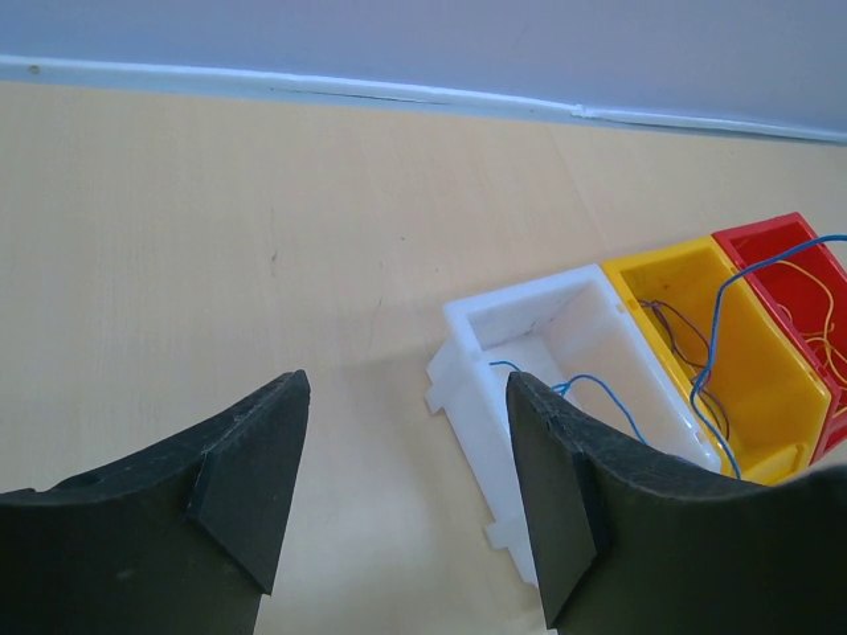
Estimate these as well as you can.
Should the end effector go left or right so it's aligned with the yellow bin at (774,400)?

Right

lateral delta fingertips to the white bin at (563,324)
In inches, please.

Right: 4.0 in

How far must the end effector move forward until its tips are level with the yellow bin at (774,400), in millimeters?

108 mm

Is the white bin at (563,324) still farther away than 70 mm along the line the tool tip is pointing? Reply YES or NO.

YES

